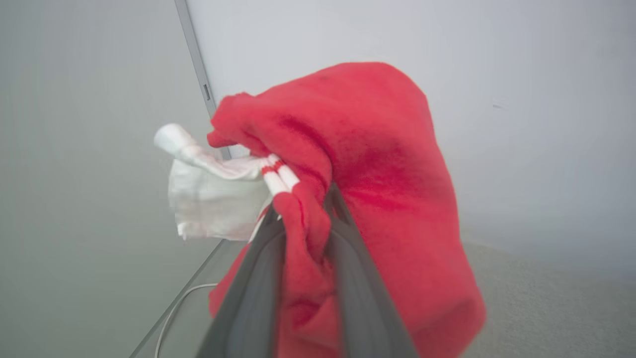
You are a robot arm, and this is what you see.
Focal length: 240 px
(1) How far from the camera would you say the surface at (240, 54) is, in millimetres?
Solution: Roughly 549 mm.
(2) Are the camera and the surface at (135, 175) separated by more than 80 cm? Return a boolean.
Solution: False
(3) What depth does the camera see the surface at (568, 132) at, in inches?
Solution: About 14.0 in.
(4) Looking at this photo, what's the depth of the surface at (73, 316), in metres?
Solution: It's roughly 0.404 m from the lens.
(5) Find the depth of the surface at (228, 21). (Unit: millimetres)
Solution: It's about 518 mm away.
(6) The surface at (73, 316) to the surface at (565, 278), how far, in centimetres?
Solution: Estimated: 78.7 cm.
